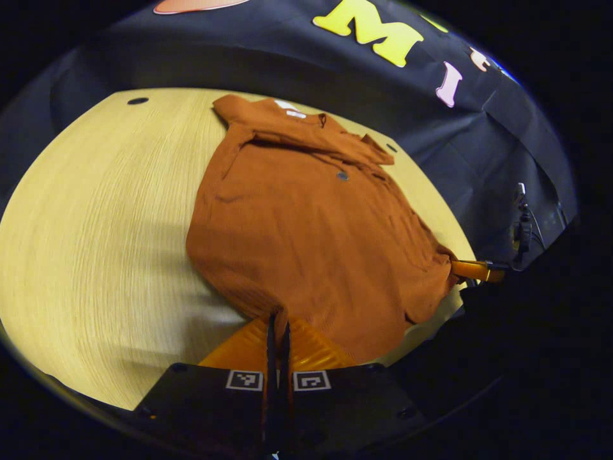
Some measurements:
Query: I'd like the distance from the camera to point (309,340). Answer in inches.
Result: 4.0 inches
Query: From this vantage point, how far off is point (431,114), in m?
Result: 0.625 meters
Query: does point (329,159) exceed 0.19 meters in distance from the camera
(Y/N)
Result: Y
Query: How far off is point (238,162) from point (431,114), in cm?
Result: 87.6 centimeters
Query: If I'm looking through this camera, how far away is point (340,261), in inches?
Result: 9.9 inches
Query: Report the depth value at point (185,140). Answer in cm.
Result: 26.3 centimeters
